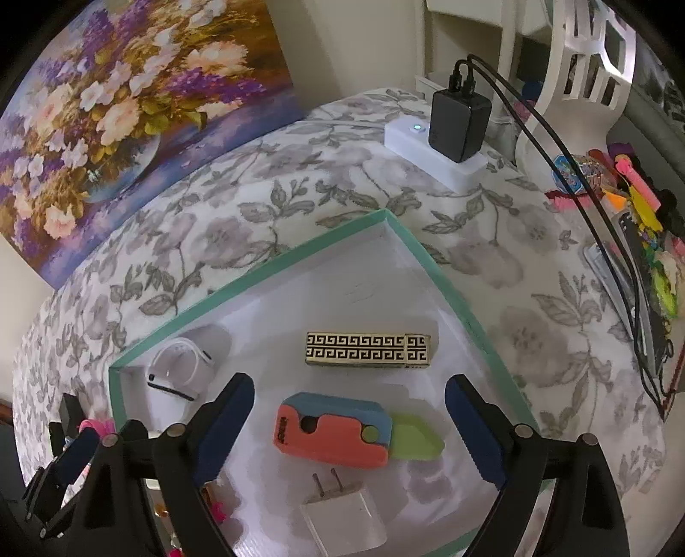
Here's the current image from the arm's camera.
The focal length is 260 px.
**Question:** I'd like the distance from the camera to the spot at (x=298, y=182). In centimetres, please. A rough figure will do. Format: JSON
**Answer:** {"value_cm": 26}

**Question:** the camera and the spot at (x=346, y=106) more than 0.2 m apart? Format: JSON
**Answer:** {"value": true}

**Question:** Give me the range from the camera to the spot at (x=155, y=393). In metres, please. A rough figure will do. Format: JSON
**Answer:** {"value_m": 0.18}

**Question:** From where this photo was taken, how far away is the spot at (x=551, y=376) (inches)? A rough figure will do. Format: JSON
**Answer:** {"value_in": 6}

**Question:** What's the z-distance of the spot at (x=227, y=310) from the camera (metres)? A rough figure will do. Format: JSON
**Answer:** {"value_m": 0.20}

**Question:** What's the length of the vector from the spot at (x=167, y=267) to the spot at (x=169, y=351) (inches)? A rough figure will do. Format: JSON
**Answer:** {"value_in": 4}

